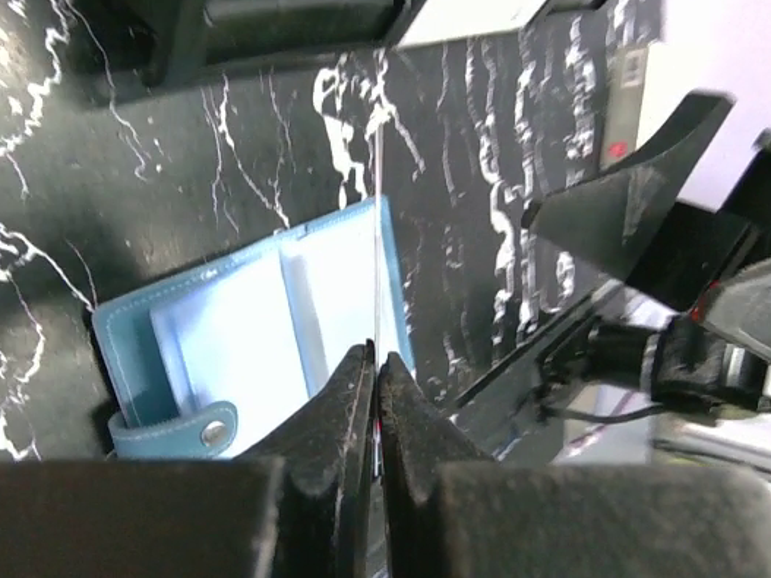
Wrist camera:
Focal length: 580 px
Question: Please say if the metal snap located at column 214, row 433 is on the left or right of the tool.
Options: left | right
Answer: left

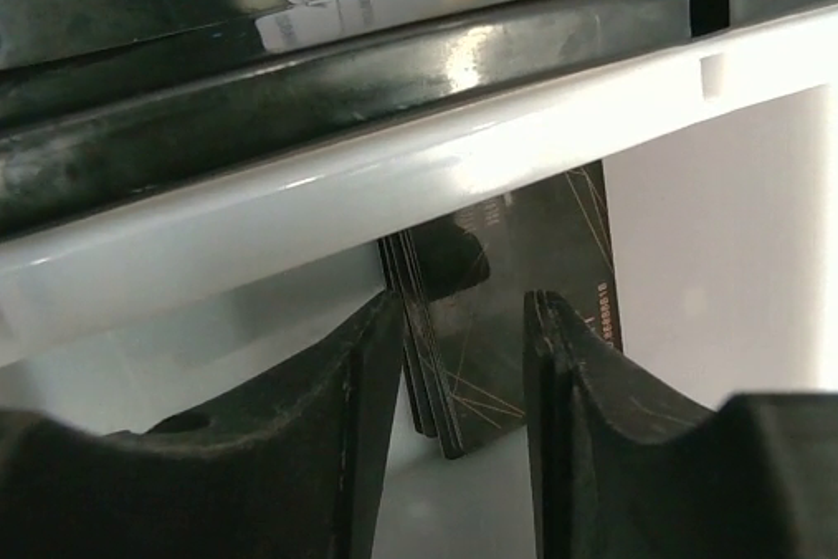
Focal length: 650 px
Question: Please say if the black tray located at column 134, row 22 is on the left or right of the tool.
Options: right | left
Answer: left

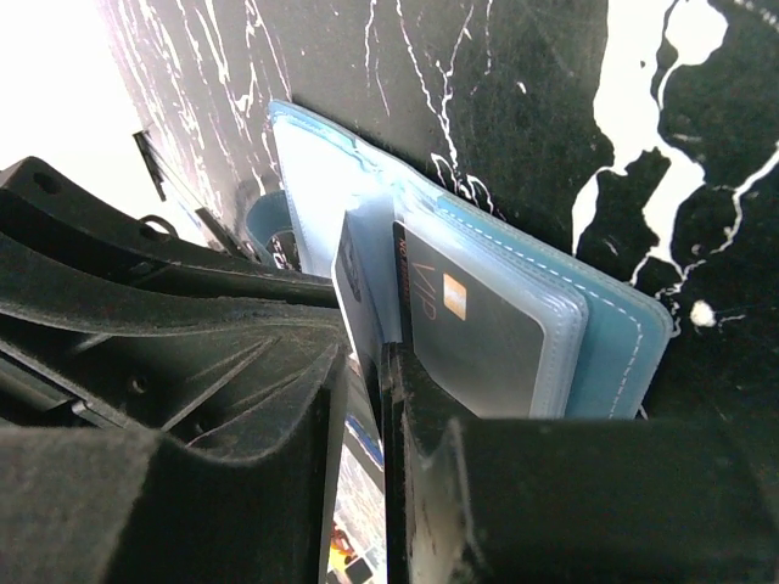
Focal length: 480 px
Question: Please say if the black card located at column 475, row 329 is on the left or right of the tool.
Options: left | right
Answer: right

